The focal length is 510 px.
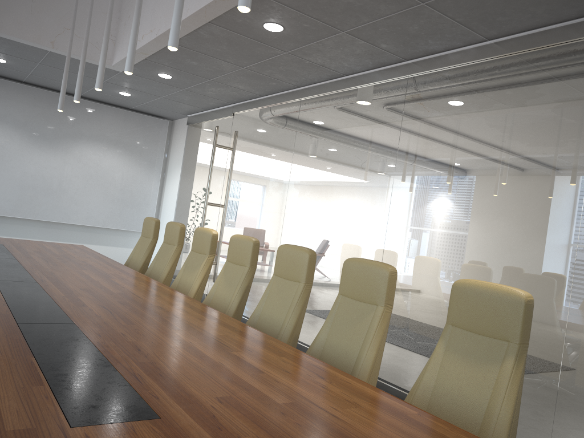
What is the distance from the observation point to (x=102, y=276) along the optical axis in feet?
14.0

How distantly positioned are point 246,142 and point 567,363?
5.78 m

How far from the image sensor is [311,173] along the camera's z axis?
22.0 ft

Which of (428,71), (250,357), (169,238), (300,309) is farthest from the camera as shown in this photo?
(169,238)

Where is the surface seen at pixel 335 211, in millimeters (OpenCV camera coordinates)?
(530, -88, 6223)

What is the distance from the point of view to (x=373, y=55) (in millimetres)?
5475

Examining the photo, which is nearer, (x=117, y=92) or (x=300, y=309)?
(x=300, y=309)

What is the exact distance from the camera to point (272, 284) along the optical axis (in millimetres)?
3923

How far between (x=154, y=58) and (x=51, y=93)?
13.2ft

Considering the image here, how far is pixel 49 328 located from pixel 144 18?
501cm

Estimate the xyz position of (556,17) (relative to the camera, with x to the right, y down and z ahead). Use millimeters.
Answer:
(2120, -1612, 4056)

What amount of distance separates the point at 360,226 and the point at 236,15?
8.59ft

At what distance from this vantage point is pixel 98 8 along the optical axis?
7.23 meters

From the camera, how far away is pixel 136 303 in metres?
3.31

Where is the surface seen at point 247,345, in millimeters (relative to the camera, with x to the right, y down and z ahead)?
(-230, 657, 2632)

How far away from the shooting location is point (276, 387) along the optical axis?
2.02m

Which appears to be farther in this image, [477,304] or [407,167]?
[407,167]

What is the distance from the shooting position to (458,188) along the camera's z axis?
479 cm

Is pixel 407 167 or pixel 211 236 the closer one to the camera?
pixel 211 236

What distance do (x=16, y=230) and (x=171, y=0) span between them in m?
6.25

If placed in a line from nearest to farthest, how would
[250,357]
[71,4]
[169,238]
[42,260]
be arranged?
[250,357] → [42,260] → [169,238] → [71,4]

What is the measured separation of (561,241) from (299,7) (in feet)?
9.73

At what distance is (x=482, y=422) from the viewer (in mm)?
2323
